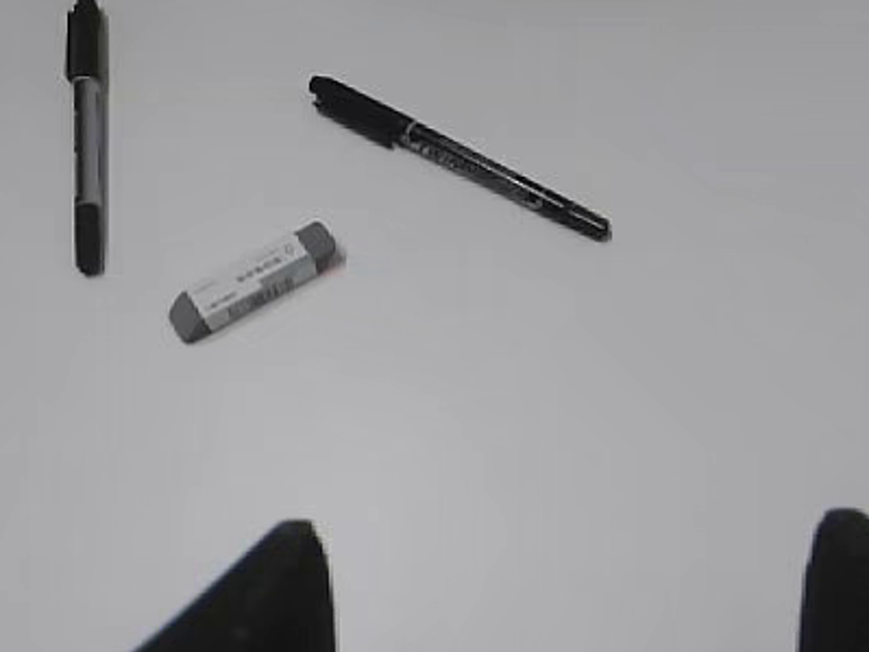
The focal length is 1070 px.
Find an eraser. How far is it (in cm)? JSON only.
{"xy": [255, 284], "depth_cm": 38.7}
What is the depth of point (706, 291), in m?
0.396
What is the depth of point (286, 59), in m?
0.450
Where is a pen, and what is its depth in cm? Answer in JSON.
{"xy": [458, 160], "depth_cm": 41.9}
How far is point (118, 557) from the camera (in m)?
0.350
